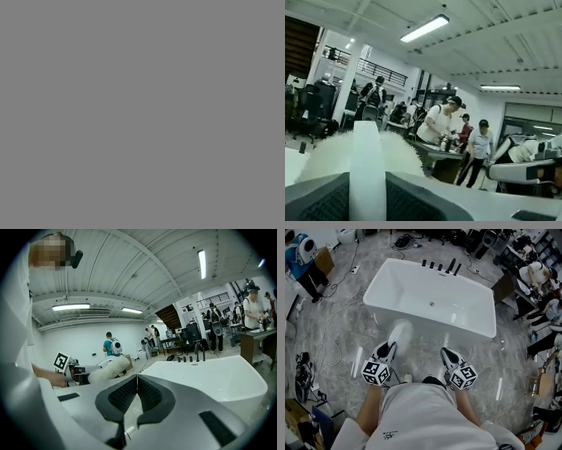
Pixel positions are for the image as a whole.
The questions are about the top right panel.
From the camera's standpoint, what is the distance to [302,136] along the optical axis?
7.834 feet

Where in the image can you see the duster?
[364, 174]

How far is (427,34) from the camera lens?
321.0 cm

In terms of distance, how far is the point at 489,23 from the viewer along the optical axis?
8.167 feet

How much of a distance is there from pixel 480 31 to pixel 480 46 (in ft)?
2.170

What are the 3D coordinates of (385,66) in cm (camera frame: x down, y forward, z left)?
(-164.5, 544.8, 132.0)

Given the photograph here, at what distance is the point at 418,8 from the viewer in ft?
7.783

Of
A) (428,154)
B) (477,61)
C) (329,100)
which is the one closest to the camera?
(428,154)

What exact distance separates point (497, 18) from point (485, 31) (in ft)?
1.208

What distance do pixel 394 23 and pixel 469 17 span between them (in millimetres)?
1468

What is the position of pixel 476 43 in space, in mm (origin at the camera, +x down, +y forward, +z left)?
(-1239, 2913, -1056)

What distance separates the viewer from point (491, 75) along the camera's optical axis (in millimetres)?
4694

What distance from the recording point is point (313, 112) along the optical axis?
7.576 ft

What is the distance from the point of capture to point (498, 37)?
8.511 ft

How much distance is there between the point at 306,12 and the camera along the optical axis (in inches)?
90.91

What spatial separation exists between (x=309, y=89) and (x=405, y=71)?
3968 millimetres

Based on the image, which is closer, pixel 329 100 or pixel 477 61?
pixel 329 100

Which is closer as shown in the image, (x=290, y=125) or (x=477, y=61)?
(x=290, y=125)
